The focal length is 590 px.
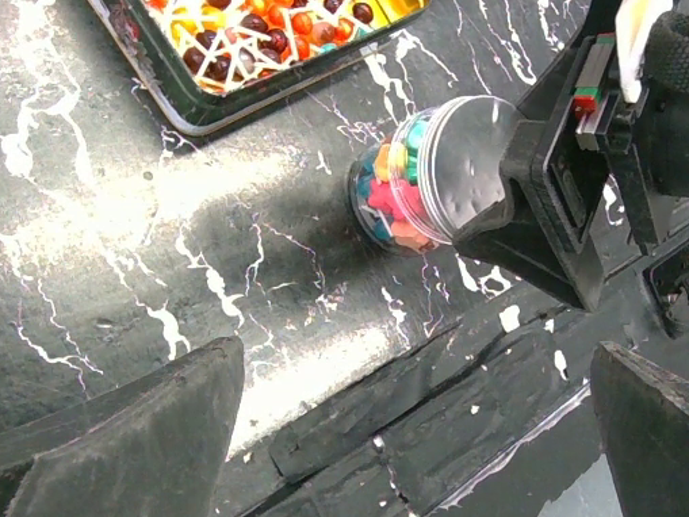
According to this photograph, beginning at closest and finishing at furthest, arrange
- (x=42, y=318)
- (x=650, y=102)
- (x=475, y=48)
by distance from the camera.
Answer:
(x=650, y=102) < (x=42, y=318) < (x=475, y=48)

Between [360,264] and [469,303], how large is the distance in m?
0.09

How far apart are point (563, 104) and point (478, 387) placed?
0.865 ft

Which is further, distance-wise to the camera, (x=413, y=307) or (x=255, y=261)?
(x=413, y=307)

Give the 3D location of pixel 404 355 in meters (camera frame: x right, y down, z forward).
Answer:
(0.040, 0.064, 0.382)

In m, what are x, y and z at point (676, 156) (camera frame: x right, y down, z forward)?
(0.117, -0.036, 0.193)

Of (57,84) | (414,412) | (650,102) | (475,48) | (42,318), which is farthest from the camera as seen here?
(475,48)

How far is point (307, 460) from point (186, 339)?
100mm

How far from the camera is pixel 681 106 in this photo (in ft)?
0.61

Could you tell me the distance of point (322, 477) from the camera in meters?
0.35

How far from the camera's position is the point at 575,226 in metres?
0.20

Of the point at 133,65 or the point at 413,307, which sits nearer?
the point at 133,65

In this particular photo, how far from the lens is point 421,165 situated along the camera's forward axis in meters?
0.30

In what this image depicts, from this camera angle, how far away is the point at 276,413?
1.113 feet

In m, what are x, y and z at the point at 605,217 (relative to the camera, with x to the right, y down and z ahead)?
(0.228, -0.036, 0.487)

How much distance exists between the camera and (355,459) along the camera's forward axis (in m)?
0.36

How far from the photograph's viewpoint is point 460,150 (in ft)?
0.98

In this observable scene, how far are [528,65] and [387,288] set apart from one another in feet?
0.77

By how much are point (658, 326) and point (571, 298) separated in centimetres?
30.5

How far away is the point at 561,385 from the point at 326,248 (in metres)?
0.22

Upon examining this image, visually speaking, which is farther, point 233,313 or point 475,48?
point 475,48

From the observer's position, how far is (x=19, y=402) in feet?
0.95

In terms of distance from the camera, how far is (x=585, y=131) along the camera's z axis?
18.0 cm
